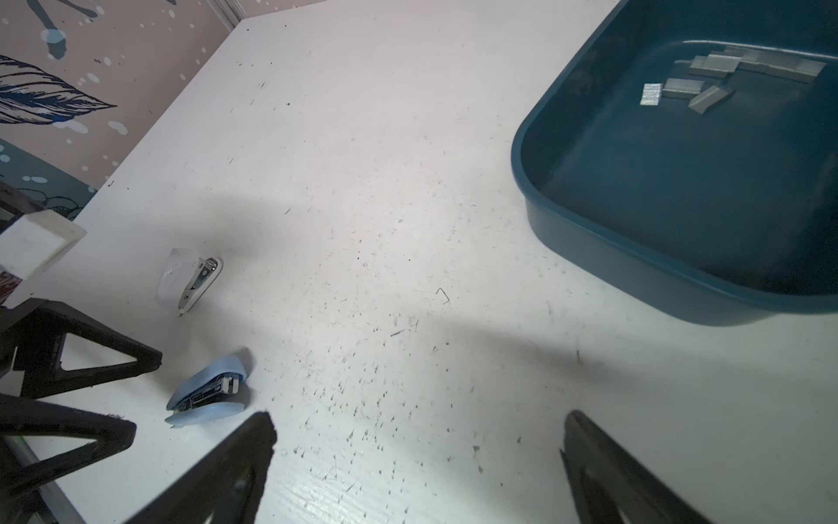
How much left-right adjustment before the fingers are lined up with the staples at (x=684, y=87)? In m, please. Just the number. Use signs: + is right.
0.209
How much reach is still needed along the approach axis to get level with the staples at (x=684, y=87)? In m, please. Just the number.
0.195
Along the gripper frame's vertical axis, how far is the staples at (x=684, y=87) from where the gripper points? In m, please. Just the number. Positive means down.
-0.096
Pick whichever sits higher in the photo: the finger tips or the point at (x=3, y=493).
the finger tips
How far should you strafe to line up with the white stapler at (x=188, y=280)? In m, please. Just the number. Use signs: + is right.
-0.222
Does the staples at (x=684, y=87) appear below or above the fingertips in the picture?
above
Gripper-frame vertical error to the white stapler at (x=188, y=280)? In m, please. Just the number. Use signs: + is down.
0.061
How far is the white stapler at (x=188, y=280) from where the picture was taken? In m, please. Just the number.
0.288
